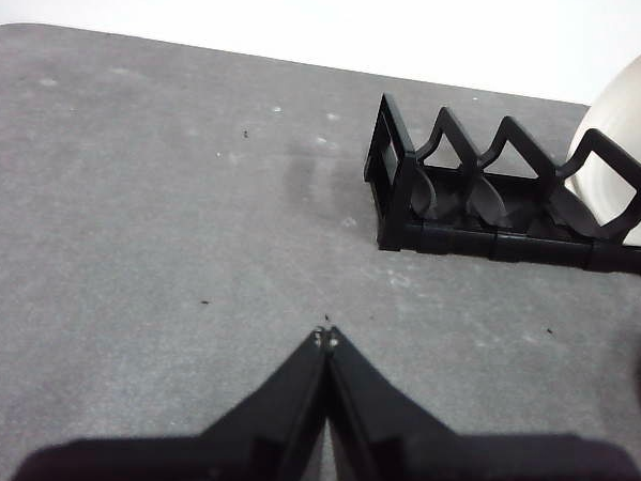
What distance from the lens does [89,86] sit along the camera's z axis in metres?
0.51

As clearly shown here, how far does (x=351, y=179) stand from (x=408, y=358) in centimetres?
20.6

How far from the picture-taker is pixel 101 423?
219 mm

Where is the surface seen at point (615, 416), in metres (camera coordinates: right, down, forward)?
(0.162, 0.097, 0.266)

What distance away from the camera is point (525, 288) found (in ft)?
1.14

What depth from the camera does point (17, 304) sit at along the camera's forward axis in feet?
0.87

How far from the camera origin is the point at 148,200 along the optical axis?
36.3cm

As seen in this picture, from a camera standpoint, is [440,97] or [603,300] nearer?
[603,300]

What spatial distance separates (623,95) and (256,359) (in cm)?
40.8

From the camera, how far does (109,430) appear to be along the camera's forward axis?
0.22 metres

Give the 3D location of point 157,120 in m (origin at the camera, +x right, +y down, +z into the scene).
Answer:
(-0.157, -0.116, 0.474)

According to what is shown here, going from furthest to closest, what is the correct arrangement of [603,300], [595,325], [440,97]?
[440,97] > [603,300] > [595,325]

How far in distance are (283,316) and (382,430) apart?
0.21m

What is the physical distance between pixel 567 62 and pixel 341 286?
0.61m

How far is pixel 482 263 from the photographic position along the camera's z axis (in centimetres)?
36.5

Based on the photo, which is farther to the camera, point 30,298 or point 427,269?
point 427,269

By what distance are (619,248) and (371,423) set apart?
365 millimetres

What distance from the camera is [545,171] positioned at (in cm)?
35.3

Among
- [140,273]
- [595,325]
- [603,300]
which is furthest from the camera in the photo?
[603,300]

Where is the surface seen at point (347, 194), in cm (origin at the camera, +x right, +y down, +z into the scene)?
(2.3, -4.0, 41.8)

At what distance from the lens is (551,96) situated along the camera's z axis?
750 millimetres

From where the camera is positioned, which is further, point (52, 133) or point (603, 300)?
point (52, 133)

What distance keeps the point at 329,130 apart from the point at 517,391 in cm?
33.7
